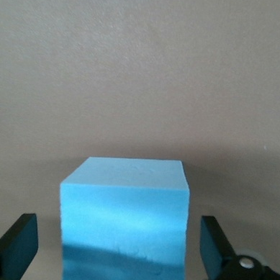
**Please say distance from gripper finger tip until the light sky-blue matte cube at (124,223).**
about 1.5 in

